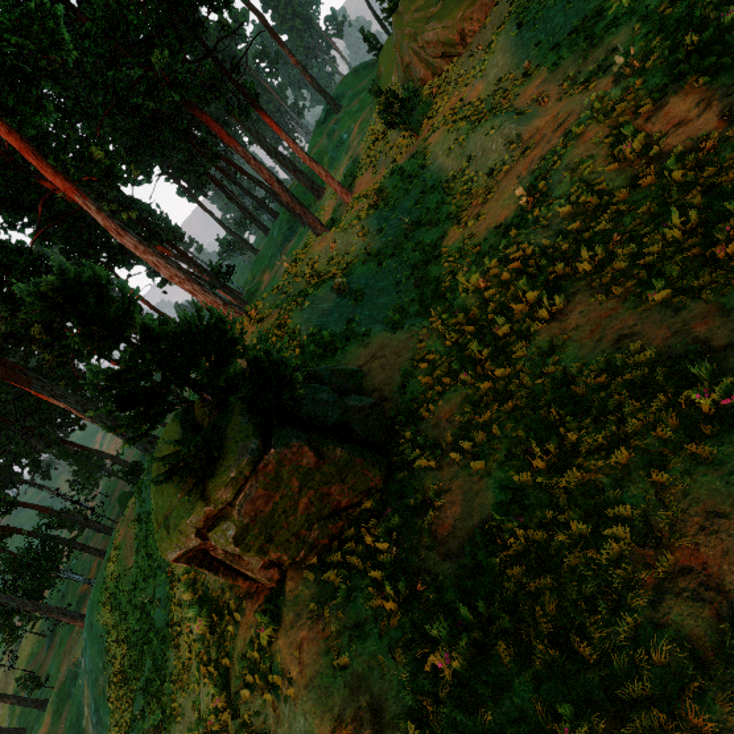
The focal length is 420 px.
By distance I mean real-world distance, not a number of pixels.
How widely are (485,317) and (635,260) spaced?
3042 mm

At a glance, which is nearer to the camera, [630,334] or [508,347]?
[630,334]

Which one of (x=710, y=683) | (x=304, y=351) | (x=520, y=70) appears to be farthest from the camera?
(x=520, y=70)

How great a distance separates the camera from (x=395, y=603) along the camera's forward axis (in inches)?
244

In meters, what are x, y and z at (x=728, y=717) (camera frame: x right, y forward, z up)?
(3.02, 3.47, -2.93)

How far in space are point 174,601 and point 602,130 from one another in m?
24.9

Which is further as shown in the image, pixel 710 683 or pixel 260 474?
pixel 260 474

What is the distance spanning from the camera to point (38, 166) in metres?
16.2

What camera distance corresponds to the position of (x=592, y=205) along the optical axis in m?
9.61

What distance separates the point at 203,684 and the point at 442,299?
11965mm

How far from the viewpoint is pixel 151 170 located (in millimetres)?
57262

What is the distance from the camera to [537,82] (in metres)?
16.8

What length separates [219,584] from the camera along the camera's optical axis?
9711mm

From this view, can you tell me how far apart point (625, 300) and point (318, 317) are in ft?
34.8

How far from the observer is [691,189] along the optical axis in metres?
7.73

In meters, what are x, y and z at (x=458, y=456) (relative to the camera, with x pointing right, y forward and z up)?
(1.65, 7.57, -1.61)

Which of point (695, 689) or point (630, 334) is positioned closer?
point (695, 689)

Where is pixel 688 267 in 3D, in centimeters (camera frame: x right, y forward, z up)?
(512, 676, 158)

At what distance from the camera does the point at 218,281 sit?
48.4 metres

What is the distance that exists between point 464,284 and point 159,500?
8.22 meters

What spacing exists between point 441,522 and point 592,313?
4541 millimetres

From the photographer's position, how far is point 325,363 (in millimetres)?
13865

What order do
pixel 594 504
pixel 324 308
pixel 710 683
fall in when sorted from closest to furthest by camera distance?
pixel 710 683
pixel 594 504
pixel 324 308
